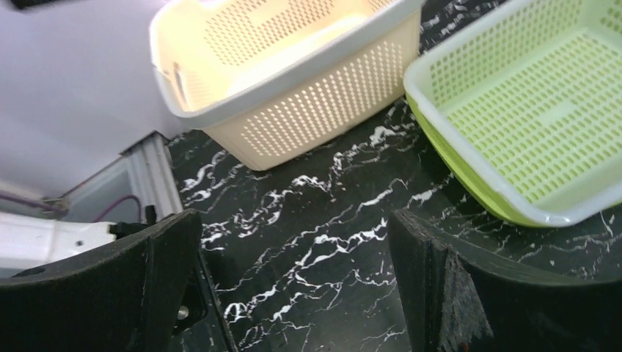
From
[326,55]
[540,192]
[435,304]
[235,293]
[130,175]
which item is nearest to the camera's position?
[435,304]

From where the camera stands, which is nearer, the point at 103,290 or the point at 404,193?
the point at 103,290

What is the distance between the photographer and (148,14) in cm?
50.3

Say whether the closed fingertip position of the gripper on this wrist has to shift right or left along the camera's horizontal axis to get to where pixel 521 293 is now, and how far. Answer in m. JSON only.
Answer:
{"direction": "right", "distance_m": 0.048}

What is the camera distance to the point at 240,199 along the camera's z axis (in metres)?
0.550

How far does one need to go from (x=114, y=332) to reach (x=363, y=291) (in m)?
0.387

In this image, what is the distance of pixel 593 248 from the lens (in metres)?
0.374

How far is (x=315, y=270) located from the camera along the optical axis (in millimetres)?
461

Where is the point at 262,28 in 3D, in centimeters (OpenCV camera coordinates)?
(-9.3, -28.4, 59.6)

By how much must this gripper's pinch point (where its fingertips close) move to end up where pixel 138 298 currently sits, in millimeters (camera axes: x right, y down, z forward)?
(-42, 18, -57)

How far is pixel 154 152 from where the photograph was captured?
0.659 m

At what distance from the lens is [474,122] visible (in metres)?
0.470

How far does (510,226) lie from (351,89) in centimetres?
27.8

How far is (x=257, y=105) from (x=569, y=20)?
47.3 cm

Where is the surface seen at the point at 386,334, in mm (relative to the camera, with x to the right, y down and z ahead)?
(96, 197, 401)

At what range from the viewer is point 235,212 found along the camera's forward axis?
54.2 centimetres

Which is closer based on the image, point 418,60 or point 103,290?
point 103,290

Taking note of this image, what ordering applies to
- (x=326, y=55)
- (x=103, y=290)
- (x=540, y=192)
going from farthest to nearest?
(x=540, y=192)
(x=326, y=55)
(x=103, y=290)

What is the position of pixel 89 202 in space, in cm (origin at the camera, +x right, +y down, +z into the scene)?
(-46.7, 4.8, 66.4)

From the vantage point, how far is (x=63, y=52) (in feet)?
1.609

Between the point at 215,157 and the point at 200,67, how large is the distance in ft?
0.545

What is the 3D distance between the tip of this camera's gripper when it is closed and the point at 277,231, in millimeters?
364

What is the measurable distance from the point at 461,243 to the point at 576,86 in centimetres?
50.1

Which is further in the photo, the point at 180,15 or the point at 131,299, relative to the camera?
the point at 180,15

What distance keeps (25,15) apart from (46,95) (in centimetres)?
13.3

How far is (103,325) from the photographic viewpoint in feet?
0.250

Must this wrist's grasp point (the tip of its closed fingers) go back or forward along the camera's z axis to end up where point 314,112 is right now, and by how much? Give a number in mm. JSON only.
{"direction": "forward", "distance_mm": 304}
